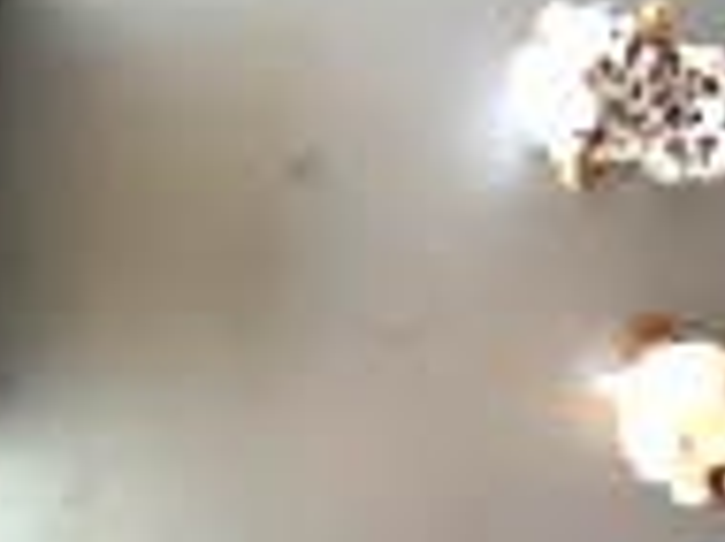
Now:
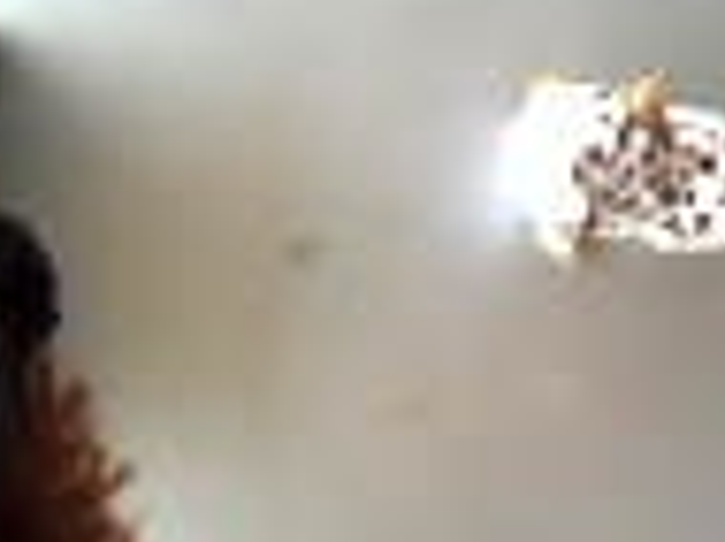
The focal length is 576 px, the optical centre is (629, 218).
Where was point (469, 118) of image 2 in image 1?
[470, 51]
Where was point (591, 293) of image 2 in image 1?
[590, 226]
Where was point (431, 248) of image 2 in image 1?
[430, 174]
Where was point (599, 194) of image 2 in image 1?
[608, 105]
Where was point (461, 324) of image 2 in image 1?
[459, 253]
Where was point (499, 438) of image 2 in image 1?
[496, 375]
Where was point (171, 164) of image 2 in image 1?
[172, 81]
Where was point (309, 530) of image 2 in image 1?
[293, 471]
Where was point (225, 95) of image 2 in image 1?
[230, 17]
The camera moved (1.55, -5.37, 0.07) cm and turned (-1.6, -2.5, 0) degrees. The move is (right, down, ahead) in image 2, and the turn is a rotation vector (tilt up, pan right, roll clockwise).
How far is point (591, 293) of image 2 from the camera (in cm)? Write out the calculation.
Same point in image 1: (590, 226)
Lens distortion: small
With the camera's turn undone = (590, 226) rotated by (1.6, 2.5, 0) degrees = (615, 210)
Disparity in y = 210 − 293 = -83 px
Pixels from centre = 210 − 218 = -8 px
Depth = (focal length × move down − pixels from centre × move ahead) / disparity = (576 × (-5.37) − (-8) × 0.07) / (-83) = (-3093.12 − (-0.56)) / (-83) = -3092.56 / (-83) = 37.3 cm
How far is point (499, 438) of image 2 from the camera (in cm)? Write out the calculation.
Same point in image 1: (496, 375)
Lens distortion: too large to triangulate
Depth ≈ 34.7 cm
